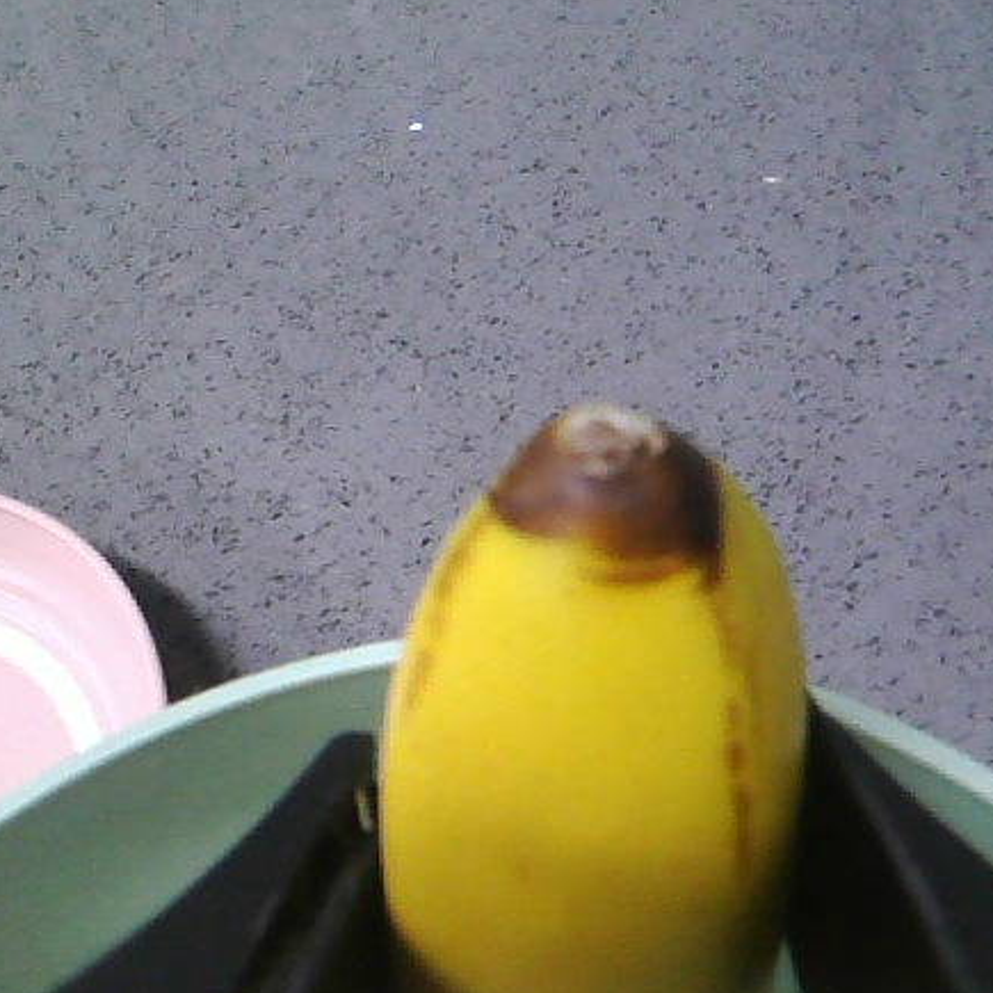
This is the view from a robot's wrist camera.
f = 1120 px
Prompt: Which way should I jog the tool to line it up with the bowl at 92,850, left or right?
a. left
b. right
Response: a

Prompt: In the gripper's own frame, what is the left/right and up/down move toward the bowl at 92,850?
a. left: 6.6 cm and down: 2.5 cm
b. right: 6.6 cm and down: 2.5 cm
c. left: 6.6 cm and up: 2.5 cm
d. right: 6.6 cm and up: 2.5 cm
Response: a

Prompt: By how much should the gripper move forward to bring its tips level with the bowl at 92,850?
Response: 2.6 cm

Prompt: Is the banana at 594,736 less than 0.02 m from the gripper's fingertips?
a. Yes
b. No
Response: b

